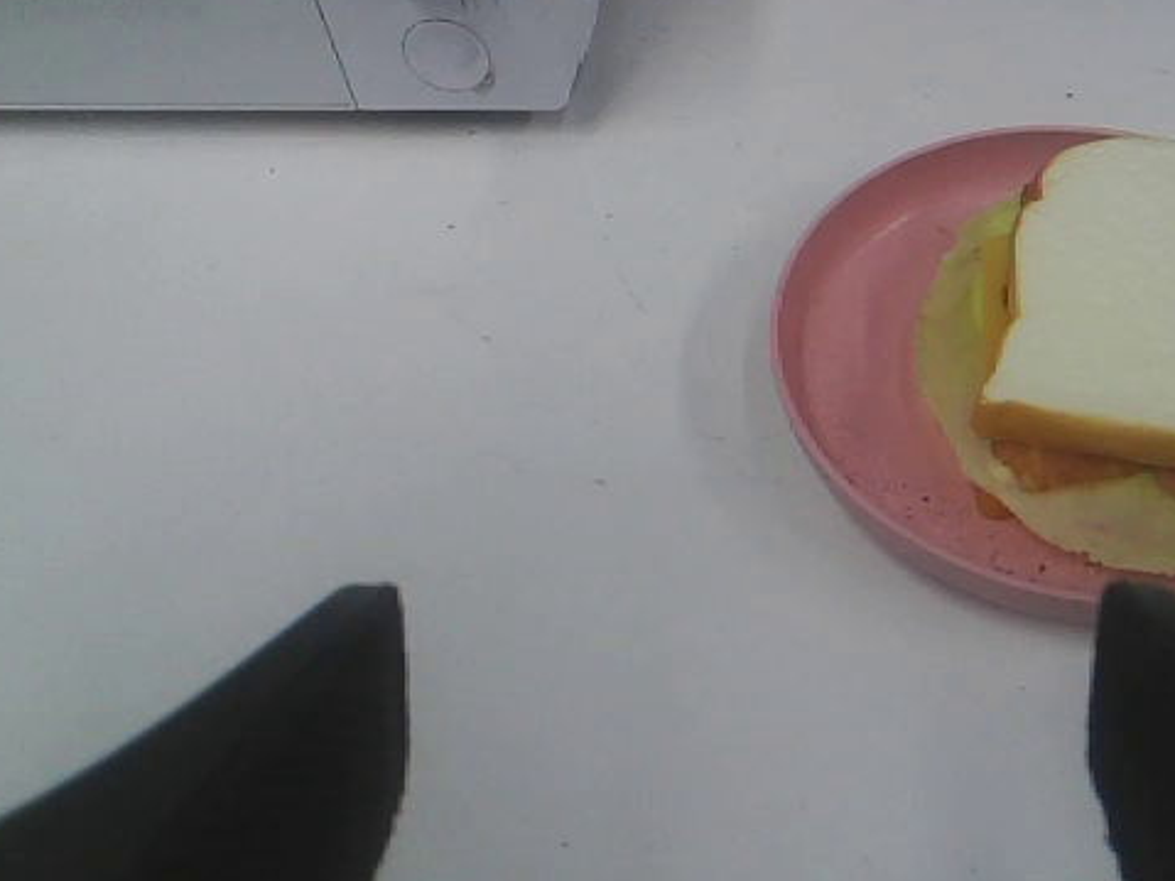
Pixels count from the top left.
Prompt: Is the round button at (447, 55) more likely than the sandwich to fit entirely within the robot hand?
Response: yes

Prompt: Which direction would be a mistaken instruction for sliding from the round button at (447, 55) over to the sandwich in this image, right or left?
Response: left

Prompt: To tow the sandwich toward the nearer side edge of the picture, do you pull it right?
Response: yes

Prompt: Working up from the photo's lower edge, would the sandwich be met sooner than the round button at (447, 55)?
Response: yes

